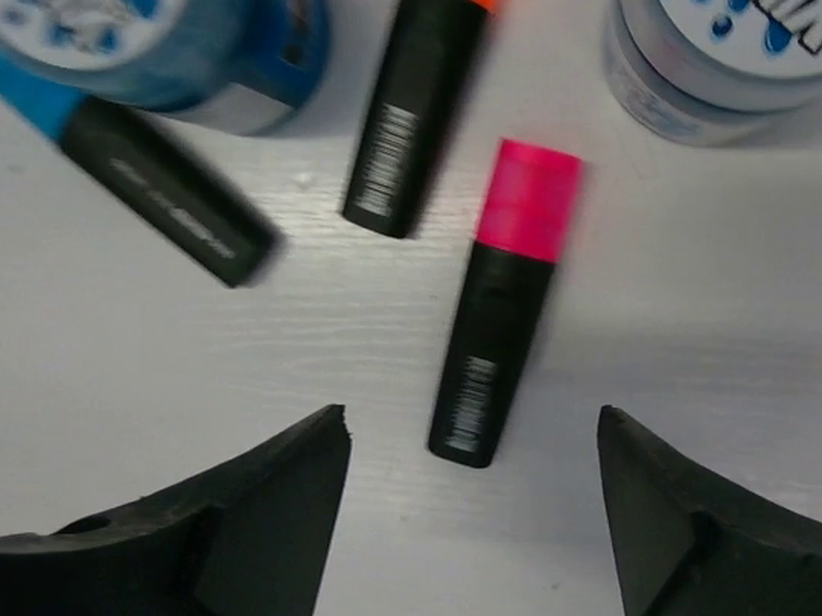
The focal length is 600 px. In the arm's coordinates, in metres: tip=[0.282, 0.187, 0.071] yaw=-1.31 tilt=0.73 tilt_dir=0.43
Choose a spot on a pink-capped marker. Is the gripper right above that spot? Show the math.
Pink-capped marker: at (504, 297)
Going straight down, the gripper lands at: (496, 386)
Offset right in the picture ≈ 0.002 m
Offset up in the picture ≈ 0.028 m
Picture right, in the arm's axes = (cos(yaw), sin(yaw)) = (cos(-1.31), sin(-1.31)) = (0.258, -0.966)
Picture up, in the arm's axes = (-sin(yaw), cos(yaw)) = (0.966, 0.258)
Move = offset right * picture right + offset up * picture up = 0.002 * (0.258, -0.966) + 0.028 * (0.966, 0.258) = (0.028, 0.005) m
New position = tip + move = (0.282, 0.187) + (0.028, 0.005) = (0.310, 0.192) m
Distance to move = sqrt(0.028^2 + 0.005^2) = 0.028 m
Lined up (within 0.02 m)? 0.028 >= 0.02, so no
